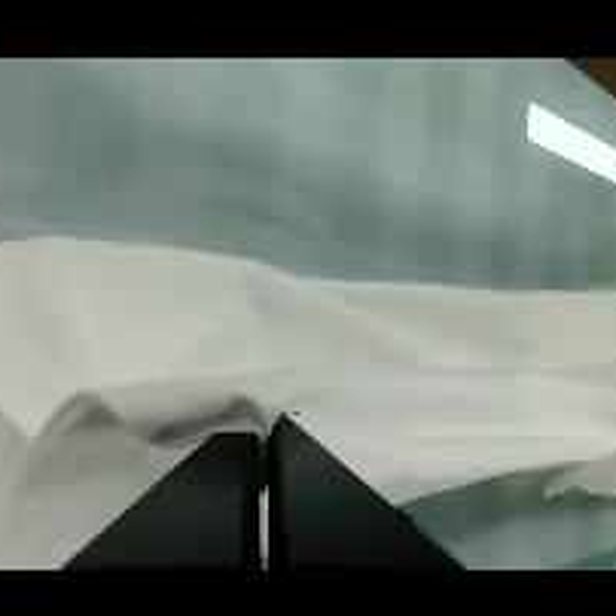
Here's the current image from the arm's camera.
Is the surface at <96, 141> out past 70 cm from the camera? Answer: No.
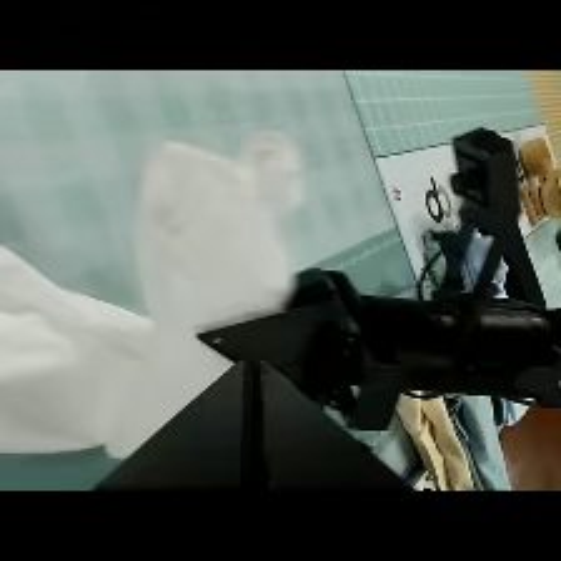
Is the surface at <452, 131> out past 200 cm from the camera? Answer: No.
